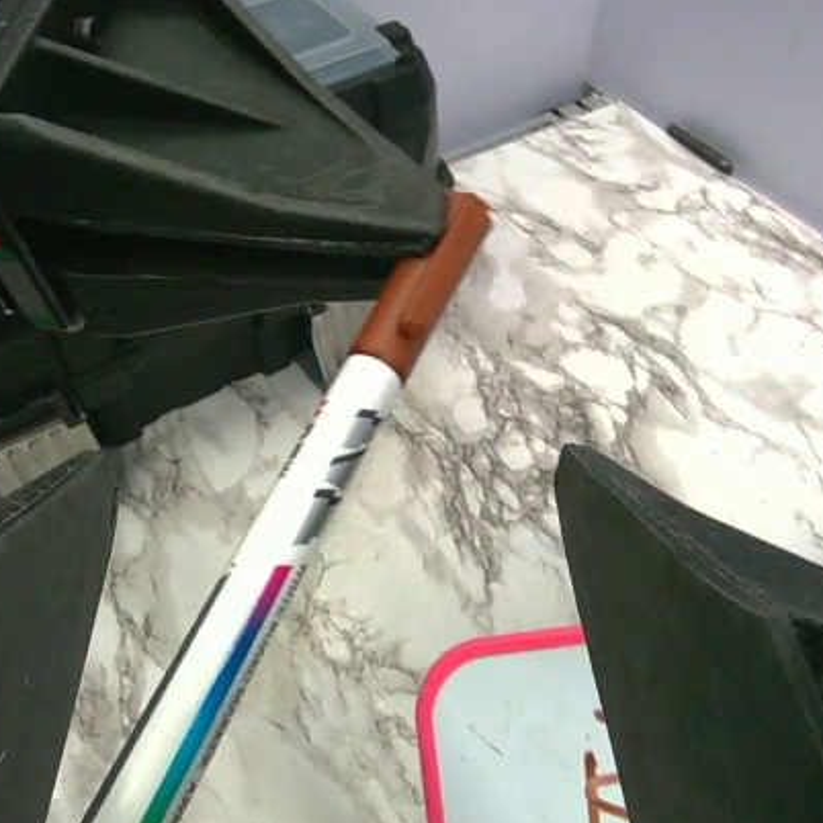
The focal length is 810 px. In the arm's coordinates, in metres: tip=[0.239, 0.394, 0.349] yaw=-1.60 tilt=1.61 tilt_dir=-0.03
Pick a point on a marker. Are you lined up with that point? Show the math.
Marker: pixel (146, 791)
Going straight down, the gripper lands at: (335, 466)
Gap right in the image ≈ -0.021 m
Gap up in the image ≈ -0.058 m
Image right, in the arm's axes = (cos(yaw), sin(yaw)) = (cos(-1.60), sin(-1.60)) = (-0.029, -1.000)
Image up, in the arm's axes = (-sin(yaw), cos(yaw)) = (1.000, -0.029)
Move = gap right × image right + gap up × image up = -0.021 × (-0.029, -1.000) + (-0.058) × (1.000, -0.029) = (-0.057, 0.023) m
Target = tip + move = (0.239, 0.394) + (-0.057, 0.023) = (0.182, 0.417) m
Distance to move = √((-0.057)² + 0.023²) = 0.061 m
Lined up (within 0.02 m)? 0.061 ≥ 0.02, so no
